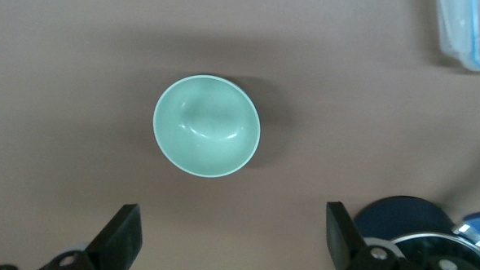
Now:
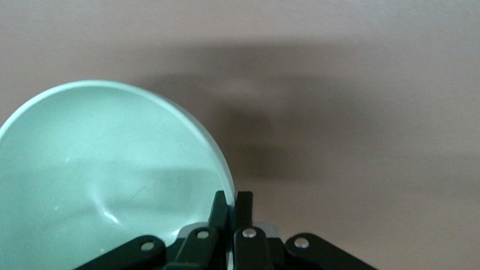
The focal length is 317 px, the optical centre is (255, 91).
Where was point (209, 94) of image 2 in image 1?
[180, 48]
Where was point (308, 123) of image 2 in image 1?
[236, 69]
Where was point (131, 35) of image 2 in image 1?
[134, 9]
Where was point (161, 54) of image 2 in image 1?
[152, 22]
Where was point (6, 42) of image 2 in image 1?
[45, 5]
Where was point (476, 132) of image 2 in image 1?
[322, 78]
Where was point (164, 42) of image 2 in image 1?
[154, 15]
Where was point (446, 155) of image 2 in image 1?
[308, 90]
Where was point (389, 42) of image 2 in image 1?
[281, 26]
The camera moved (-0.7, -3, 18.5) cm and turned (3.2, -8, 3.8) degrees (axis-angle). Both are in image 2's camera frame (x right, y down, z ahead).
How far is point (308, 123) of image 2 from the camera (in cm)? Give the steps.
Same point in image 1: (236, 69)
Lens distortion: small
Without the rotation = (236, 69) rotated by (-3.2, 8, -3.8) degrees = (279, 87)
Shift in y = 87 - 123 = -36 px
Pixels from centre = 87 - 91 = -4 px
Depth = (focal length * move down - pixels from centre * move ahead) / shift = (317 * (-3) - (-4) * 18.5) / (-36) = (-951 - (-74)) / (-36) = -877 / (-36) = 24.4 cm
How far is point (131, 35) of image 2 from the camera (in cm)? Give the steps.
Same point in image 1: (134, 9)
Lens distortion: small
Without the rotation = (134, 9) rotated by (-3.2, 8, -3.8) degrees = (179, 37)
Shift in x = 179 - 131 = 48 px
Pixels from centre = 179 - 255 = -76 px
Depth = (focal length * move right - pixels from centre * move ahead) / shift = (317 * (-0.7) - (-76) * 18.5) / 48 = (-221.9 - (-1406)) / 48 = 1184.1 / 48 = 24.7 cm
